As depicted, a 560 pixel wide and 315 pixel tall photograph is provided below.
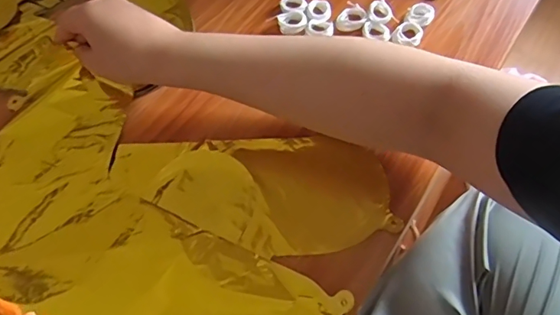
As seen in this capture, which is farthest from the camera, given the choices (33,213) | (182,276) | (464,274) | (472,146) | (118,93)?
(464,274)

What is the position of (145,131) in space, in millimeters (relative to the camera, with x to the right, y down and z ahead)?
(-127, -25, 483)

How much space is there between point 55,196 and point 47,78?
134 millimetres

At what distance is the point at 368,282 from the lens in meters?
0.39

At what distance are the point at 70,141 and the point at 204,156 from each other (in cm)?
13.2

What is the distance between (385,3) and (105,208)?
348 mm

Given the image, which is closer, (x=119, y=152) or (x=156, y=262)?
(x=156, y=262)

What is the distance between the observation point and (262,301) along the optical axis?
0.39 metres

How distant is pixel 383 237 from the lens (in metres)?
0.41

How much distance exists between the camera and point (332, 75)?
1.255 ft

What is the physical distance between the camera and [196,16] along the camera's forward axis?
1.811 feet

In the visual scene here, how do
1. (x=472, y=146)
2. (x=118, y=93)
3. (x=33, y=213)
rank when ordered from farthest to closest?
(x=118, y=93) > (x=33, y=213) > (x=472, y=146)

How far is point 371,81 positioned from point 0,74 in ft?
1.30

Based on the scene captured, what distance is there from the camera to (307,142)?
0.46 meters

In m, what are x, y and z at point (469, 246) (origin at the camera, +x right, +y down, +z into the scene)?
(0.228, 0.107, 0.597)

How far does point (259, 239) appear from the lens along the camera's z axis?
0.41 meters

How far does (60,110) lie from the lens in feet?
1.63

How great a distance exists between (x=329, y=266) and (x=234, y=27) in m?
0.29

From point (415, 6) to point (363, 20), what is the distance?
0.195 feet

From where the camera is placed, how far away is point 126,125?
48.7 cm

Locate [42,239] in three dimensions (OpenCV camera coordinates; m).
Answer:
(-0.197, 0.068, 0.436)

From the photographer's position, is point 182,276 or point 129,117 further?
point 129,117

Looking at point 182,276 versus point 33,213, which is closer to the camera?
point 182,276
